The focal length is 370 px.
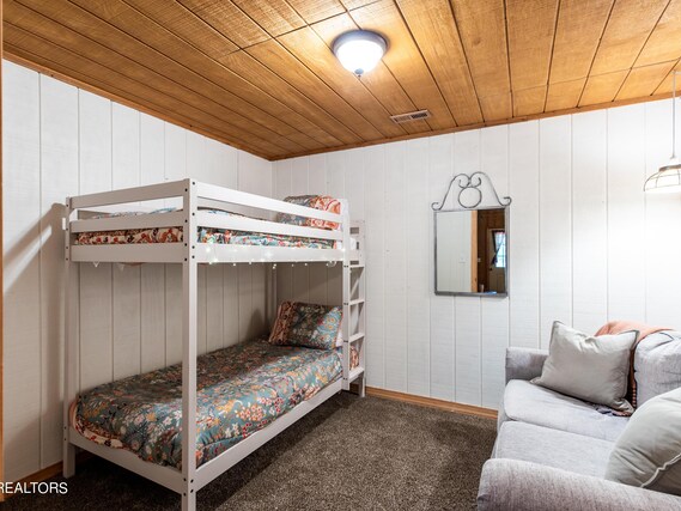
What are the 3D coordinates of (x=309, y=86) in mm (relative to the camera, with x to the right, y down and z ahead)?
(-194, -1056, 2320)

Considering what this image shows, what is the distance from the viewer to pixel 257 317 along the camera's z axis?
366 centimetres

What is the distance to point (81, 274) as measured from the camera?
227 cm

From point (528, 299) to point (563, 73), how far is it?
1559 mm

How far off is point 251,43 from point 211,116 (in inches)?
42.3

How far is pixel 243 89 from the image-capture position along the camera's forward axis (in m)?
2.34

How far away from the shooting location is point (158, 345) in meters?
2.69

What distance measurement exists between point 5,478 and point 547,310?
3.51 m

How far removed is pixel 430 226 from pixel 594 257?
120 cm

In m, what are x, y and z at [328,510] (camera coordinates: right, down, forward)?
(-0.06, 1.27, 1.85)

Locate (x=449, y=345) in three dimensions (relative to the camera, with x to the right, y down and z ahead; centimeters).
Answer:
(91, 75, 307)

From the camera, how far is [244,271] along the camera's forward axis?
3490mm

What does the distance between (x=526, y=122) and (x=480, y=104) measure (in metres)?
0.49

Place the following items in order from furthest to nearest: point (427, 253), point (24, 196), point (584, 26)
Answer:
point (427, 253) → point (24, 196) → point (584, 26)

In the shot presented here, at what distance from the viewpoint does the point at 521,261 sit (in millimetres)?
2850

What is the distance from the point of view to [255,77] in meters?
2.19

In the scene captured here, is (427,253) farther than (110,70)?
Yes

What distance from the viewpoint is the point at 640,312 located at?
2.51 meters

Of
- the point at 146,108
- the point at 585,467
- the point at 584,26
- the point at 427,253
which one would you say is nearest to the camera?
the point at 585,467

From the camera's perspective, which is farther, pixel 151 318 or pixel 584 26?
pixel 151 318

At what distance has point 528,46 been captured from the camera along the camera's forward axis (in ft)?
6.11

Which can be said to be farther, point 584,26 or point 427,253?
point 427,253

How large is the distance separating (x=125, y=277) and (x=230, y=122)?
1.38 metres
